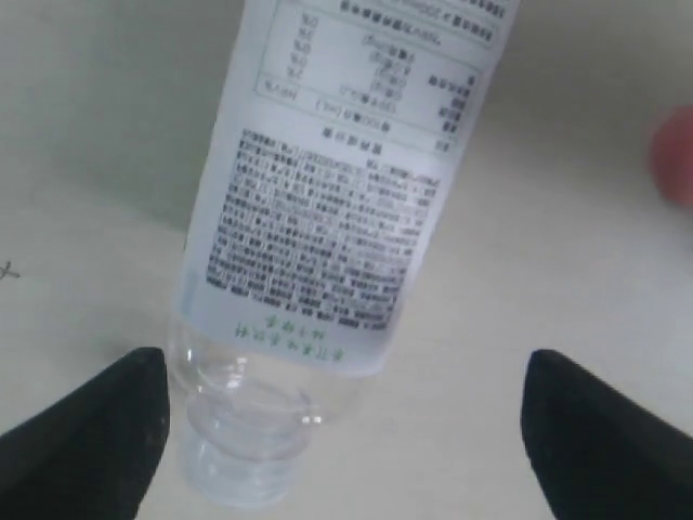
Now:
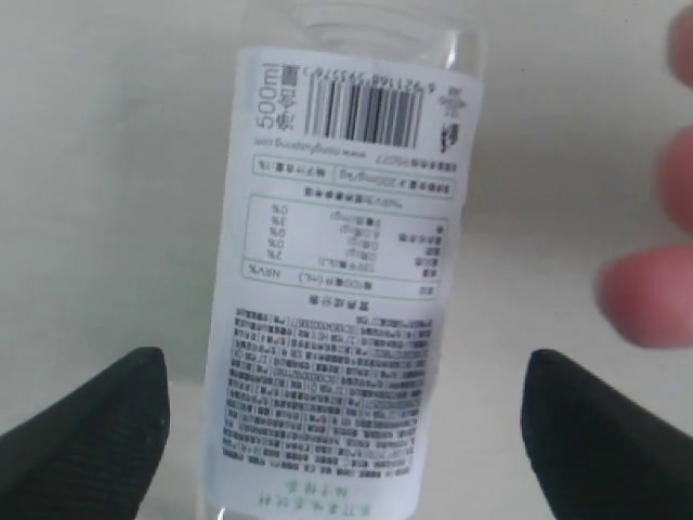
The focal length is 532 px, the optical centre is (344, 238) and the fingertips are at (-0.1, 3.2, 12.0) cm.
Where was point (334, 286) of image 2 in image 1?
[350, 121]
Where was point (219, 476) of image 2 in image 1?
[197, 303]
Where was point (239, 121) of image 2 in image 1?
out of view
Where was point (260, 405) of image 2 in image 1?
[252, 236]
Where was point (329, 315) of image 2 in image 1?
[339, 153]
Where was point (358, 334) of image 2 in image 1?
[365, 178]
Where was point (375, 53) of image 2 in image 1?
out of view
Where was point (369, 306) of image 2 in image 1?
[382, 150]
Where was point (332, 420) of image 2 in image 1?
[322, 263]
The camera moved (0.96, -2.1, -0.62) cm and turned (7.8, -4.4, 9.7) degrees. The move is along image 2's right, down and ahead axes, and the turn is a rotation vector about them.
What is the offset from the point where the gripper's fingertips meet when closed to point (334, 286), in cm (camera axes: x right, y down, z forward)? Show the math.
Match in image 1: (350, 121)
Lens distortion: small
Without the rotation = (350, 121) rotated by (-7.8, 4.4, -9.7) degrees = (377, 192)
Shift in y = 192 - 286 = -94 px
Pixels from centre = 192 - 238 = -46 px
Depth = (focal length * move down - pixels from centre * move ahead) / shift = (532 * (-2.1) - (-46) * (-0.62)) / (-94) = (-1117.2 - 28.52) / (-94) = -1145.72 / (-94) = 12.2 cm
Right of the camera = (x - centre x) * depth / focal length = (334 - 344) * 12.2 / 532 = -0.2 cm
Down from the camera = (y - centre y) * depth / focal length = (286 - 238) * 12.2 / 532 = 1.1 cm
Offset = (right, down, depth) - fingertips = (-0.2, 1.1, 12.2) - (-0.1, 3.2, 12.0) = (-0.1, -2.1, 0.2) cm
Between the fingers? no
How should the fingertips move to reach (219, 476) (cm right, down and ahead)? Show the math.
Match in image 1: (197, 303)
Lens distortion: small
Without the rotation = (197, 303) rotated by (-7.8, 4.4, -9.7) degrees = (256, 397)
Shift in y = 397 - 476 = -79 px
Pixels from centre = 397 - 238 = 159 px
Depth = (focal length * move down - pixels from centre * move ahead) / shift = (532 * (-2.1) - 159 * (-0.62)) / (-79) = (-1117.2 - (-98.58)) / (-79) = -1018.62 / (-79) = 12.9 cm
Right of the camera = (x - centre x) * depth / focal length = (219 - 344) * 12.9 / 532 = -3.0 cm
Down from the camera = (y - centre y) * depth / focal length = (476 - 238) * 12.9 / 532 = 5.8 cm
Offset = (right, down, depth) - fingertips = (-3.0, 5.8, 12.9) - (-0.1, 3.2, 12.0) = (-2.9, 2.6, 0.9) cm
Between the fingers? no
